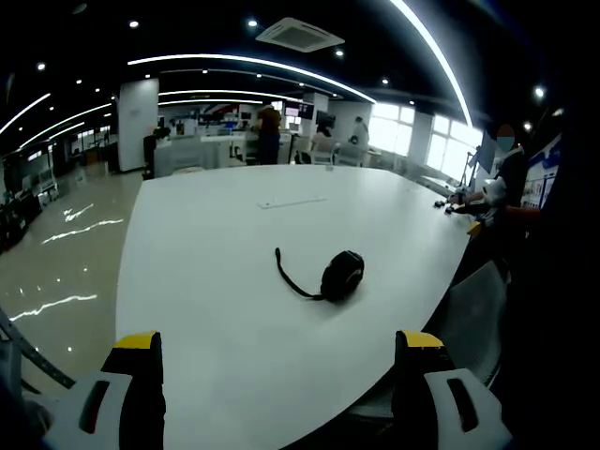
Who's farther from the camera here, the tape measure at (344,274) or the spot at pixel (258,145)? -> The spot at pixel (258,145).
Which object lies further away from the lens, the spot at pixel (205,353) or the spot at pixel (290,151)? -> The spot at pixel (290,151).
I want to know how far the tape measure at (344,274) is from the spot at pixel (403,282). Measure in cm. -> ~20.9cm.
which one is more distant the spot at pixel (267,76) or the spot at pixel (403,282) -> The spot at pixel (267,76).
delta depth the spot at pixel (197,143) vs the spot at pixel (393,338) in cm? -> ~78.2cm.
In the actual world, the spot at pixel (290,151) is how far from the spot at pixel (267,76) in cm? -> ~296.1cm.
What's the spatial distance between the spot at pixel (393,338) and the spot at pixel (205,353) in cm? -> ~30.8cm.
